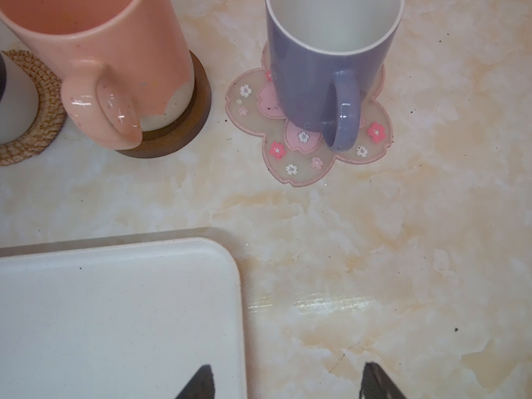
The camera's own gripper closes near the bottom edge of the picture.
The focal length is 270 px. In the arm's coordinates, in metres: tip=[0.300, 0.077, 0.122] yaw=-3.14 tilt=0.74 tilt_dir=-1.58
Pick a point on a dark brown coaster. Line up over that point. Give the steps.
Dark brown coaster: pixel (187, 127)
Going straight down, the gripper lands at: (284, 345)
Error right in the picture ≈ -0.086 m
Error up in the picture ≈ 0.164 m
Picture right, in the arm's axes = (cos(yaw), sin(yaw)) = (cos(-3.14), sin(-3.14)) = (-1.000, -0.002)
Picture up, in the arm's axes = (-sin(yaw), cos(yaw)) = (0.002, -1.000)
Move = error right × picture right + error up × picture up = -0.086 × (-1.000, -0.002) + 0.164 × (0.002, -1.000) = (0.086, -0.164) m
Target = tip + move = (0.300, 0.077) + (0.086, -0.164) = (0.386, -0.087) m
Distance to move = √(0.086² + (-0.164)²) = 0.185 m
Lined up to begin with (within 0.02 m)? 0.185 ≥ 0.02, so no
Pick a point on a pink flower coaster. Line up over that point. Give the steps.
Pink flower coaster: pixel (298, 165)
Going straight down, the gripper lands at: (284, 345)
Error right in the picture ≈ 0.011 m
Error up in the picture ≈ 0.139 m
Picture right, in the arm's axes = (cos(yaw), sin(yaw)) = (cos(-3.14), sin(-3.14)) = (-1.000, -0.002)
Picture up, in the arm's axes = (-sin(yaw), cos(yaw)) = (0.002, -1.000)
Move = error right × picture right + error up × picture up = 0.011 × (-1.000, -0.002) + 0.139 × (0.002, -1.000) = (-0.011, -0.139) m
Target = tip + move = (0.300, 0.077) + (-0.011, -0.139) = (0.289, -0.062) m
Distance to move = √((-0.011)² + (-0.139)²) = 0.139 m
Lined up to begin with (within 0.02 m)? 0.139 ≥ 0.02, so no
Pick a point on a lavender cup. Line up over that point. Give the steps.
Lavender cup: pixel (316, 62)
Going straight down, the gripper lands at: (284, 345)
Error right in the picture ≈ 0.016 m
Error up in the picture ≈ 0.158 m
Picture right, in the arm's axes = (cos(yaw), sin(yaw)) = (cos(-3.14), sin(-3.14)) = (-1.000, -0.002)
Picture up, in the arm's axes = (-sin(yaw), cos(yaw)) = (0.002, -1.000)
Move = error right × picture right + error up × picture up = 0.016 × (-1.000, -0.002) + 0.158 × (0.002, -1.000) = (-0.016, -0.158) m
Target = tip + move = (0.300, 0.077) + (-0.016, -0.158) = (0.284, -0.081) m
Distance to move = √((-0.016)² + (-0.158)²) = 0.159 m
Lined up to begin with (within 0.02 m)? 0.159 ≥ 0.02, so no
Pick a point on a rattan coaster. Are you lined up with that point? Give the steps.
Rattan coaster: pixel (27, 135)
Going straight down, the gripper lands at: (284, 345)
Error right in the picture ≈ -0.226 m
Error up in the picture ≈ 0.156 m
Picture right, in the arm's axes = (cos(yaw), sin(yaw)) = (cos(-3.14), sin(-3.14)) = (-1.000, -0.002)
Picture up, in the arm's axes = (-sin(yaw), cos(yaw)) = (0.002, -1.000)
Move = error right × picture right + error up × picture up = -0.226 × (-1.000, -0.002) + 0.156 × (0.002, -1.000) = (0.226, -0.156) m
Target = tip + move = (0.300, 0.077) + (0.226, -0.156) = (0.526, -0.079) m
Distance to move = √(0.226² + (-0.156)²) = 0.275 m
Lined up (within 0.02 m)? 0.275 ≥ 0.02, so no
